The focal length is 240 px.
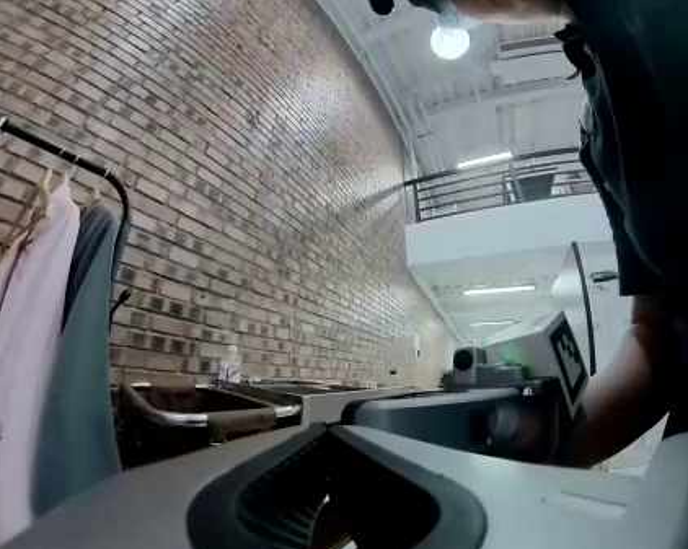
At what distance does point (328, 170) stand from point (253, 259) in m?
1.069

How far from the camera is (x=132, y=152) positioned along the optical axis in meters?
0.640

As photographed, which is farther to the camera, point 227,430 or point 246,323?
point 246,323

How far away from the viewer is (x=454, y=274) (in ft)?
11.511

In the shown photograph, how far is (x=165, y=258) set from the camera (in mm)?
713

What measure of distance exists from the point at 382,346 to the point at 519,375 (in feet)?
7.157

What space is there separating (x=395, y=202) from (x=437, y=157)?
209.5 cm

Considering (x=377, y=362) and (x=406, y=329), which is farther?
(x=406, y=329)

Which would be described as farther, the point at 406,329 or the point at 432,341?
the point at 432,341

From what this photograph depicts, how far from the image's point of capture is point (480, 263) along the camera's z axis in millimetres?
3048

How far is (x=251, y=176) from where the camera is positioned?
3.671 ft

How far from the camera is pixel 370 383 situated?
1943mm

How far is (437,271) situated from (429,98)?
341.4 centimetres

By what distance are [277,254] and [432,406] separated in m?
1.160

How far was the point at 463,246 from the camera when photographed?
2968 mm

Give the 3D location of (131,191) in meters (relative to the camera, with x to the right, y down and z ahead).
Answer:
(-0.677, -0.294, 0.632)

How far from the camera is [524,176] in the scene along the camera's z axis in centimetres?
302.4

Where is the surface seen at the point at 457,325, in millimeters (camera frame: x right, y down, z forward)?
(2593, 1102, 5288)

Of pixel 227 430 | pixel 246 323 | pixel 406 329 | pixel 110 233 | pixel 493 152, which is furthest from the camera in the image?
pixel 493 152

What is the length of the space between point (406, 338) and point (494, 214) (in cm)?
192.9

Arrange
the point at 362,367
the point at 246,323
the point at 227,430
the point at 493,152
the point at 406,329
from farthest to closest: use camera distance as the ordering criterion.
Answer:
the point at 493,152 → the point at 406,329 → the point at 362,367 → the point at 246,323 → the point at 227,430

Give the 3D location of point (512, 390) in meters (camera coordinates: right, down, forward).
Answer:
(0.112, 0.072, 0.133)

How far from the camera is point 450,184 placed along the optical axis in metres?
3.551
